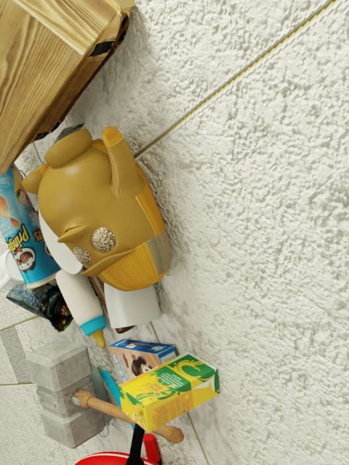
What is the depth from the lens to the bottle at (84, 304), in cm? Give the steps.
Opposite edges: (68, 272), (103, 347)
Actual size parallel to the image plane ≈ 13.9 cm
Size in the image = √((103 - 68)² + (347 - 272)²) = 83 px
Focal length ≈ 590 px
Depth = focal length · actual size / size in the image = 590 · 13.9 / 83 = 98.8 cm
